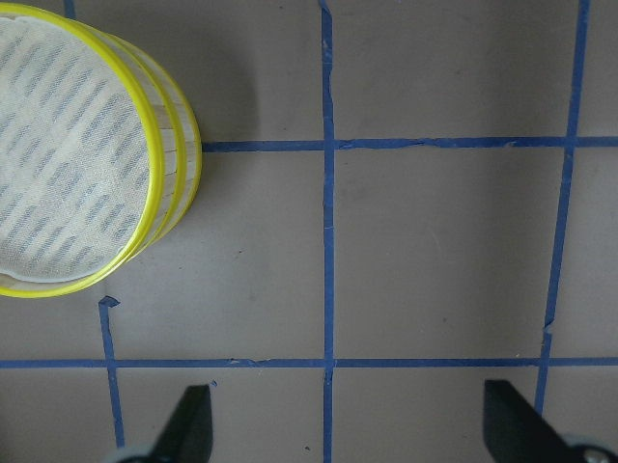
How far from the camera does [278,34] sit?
421 millimetres

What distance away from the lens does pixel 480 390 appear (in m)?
0.50

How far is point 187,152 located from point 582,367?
1.554 feet

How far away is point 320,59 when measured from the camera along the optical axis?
16.74 inches

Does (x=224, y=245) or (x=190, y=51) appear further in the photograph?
(x=224, y=245)

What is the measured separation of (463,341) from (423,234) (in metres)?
0.13

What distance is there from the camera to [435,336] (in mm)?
488

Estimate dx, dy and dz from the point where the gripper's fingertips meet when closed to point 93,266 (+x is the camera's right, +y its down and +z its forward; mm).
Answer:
(-194, -28, 215)

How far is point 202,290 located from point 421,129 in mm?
281

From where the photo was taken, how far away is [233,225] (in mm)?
464

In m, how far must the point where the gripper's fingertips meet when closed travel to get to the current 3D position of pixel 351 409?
0.38

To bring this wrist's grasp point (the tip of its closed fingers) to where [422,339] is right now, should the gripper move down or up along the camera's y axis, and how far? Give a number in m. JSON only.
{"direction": "down", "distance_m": 0.060}

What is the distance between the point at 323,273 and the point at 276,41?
234mm

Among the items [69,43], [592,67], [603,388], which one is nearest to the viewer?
[69,43]

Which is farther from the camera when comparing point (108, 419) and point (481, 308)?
point (108, 419)

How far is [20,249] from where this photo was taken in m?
0.38

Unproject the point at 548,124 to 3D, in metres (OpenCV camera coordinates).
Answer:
(0.231, -0.104, 0.434)

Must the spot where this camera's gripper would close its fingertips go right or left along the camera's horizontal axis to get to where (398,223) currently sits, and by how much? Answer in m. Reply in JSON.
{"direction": "right", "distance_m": 0.078}

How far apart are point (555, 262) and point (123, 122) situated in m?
0.43

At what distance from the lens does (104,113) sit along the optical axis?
0.35 metres

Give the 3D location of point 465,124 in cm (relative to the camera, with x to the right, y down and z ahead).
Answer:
(15.0, -10.4, 43.6)

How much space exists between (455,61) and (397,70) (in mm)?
55

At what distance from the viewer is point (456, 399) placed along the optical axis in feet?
1.66

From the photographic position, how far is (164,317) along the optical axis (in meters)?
0.49

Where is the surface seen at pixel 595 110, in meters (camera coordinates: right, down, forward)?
(0.274, -0.117, 0.431)

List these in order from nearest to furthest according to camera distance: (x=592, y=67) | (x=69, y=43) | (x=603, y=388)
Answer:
(x=69, y=43)
(x=592, y=67)
(x=603, y=388)
